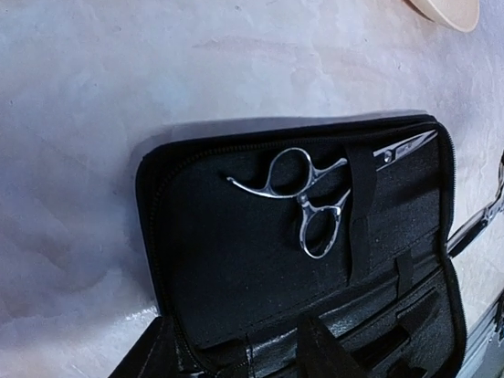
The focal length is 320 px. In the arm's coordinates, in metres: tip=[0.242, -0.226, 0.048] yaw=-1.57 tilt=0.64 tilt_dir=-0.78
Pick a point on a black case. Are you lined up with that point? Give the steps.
Black case: pixel (246, 299)
Going straight down, the gripper lands at: (194, 293)
Error right in the image: about 0.024 m
Error up in the image: about -0.008 m
Image right, in the arm's axes = (cos(yaw), sin(yaw)) = (cos(-1.57), sin(-1.57)) = (0.001, -1.000)
Image up, in the arm's axes = (-sin(yaw), cos(yaw)) = (1.000, 0.001)
Move = error right * image right + error up * image up = 0.024 * (0.001, -1.000) + (-0.008) * (1.000, 0.001) = (-0.008, -0.024) m
Goal = tip + move = (0.242, -0.226) + (-0.008, -0.024) = (0.234, -0.250) m
Length of the move = sqrt((-0.008)^2 + (-0.024)^2) = 0.025 m
Lined up (within 0.02 m)? 0.025 >= 0.02, so no
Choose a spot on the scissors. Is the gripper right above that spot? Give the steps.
Scissors: pixel (386, 156)
Going straight down, the gripper lands at: (194, 293)
Error right in the image: about 0.115 m
Error up in the image: about 0.056 m
Image right, in the arm's axes = (cos(yaw), sin(yaw)) = (cos(-1.57), sin(-1.57)) = (0.001, -1.000)
Image up, in the arm's axes = (-sin(yaw), cos(yaw)) = (1.000, 0.001)
Move = error right * image right + error up * image up = 0.115 * (0.001, -1.000) + 0.056 * (1.000, 0.001) = (0.056, -0.115) m
Goal = tip + move = (0.242, -0.226) + (0.056, -0.115) = (0.298, -0.341) m
Length of the move = sqrt(0.056^2 + (-0.115)^2) = 0.128 m
Lined up (within 0.02 m)? 0.128 >= 0.02, so no
